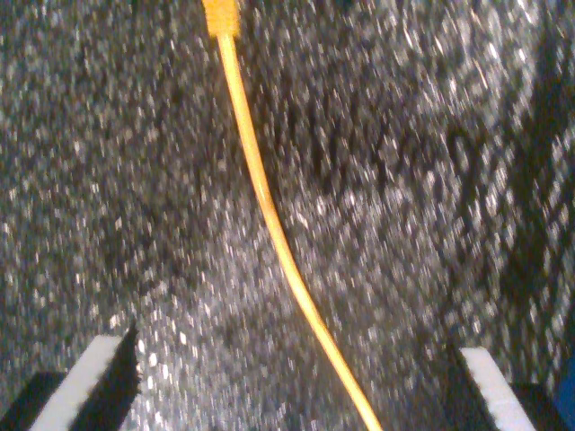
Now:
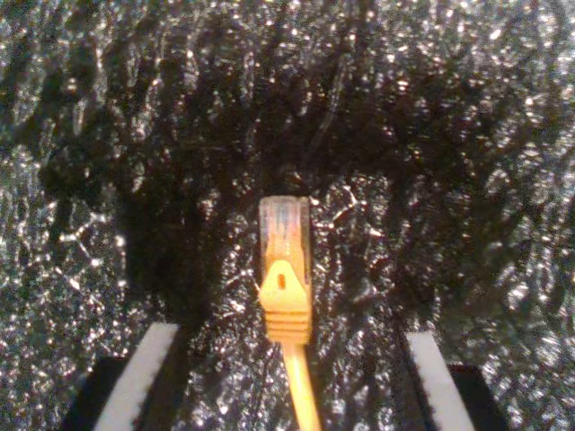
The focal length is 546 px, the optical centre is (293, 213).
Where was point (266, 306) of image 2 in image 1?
[208, 9]
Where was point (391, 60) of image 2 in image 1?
out of view
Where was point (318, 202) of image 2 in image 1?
out of view
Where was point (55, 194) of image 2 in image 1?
out of view
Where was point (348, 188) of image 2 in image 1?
out of view
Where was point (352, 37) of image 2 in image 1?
out of view
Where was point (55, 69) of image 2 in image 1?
out of view
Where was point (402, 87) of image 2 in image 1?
out of view
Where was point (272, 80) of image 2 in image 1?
out of view
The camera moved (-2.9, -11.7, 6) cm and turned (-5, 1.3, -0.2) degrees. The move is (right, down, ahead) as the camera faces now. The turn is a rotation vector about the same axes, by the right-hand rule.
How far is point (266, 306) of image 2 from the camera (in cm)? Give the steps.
Match in image 1: (208, 9)
Lens distortion: small
Without the rotation = (208, 9) rotated by (5, -1.3, 0.2) degrees = (193, -49)
Shift in y = -49 - 306 = -355 px
Pixels from centre = -49 - 213 = -262 px
Depth = (focal length · move down - pixels from centre · move ahead) / shift = (546 · (-11.7) - (-262) · 6) / (-355) = (-6388.2 - (-1572)) / (-355) = -4816.2 / (-355) = 13.6 cm
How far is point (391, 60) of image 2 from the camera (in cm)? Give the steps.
Match in image 1: out of view, so can't triangulate
Depth ≈ 12.5 cm
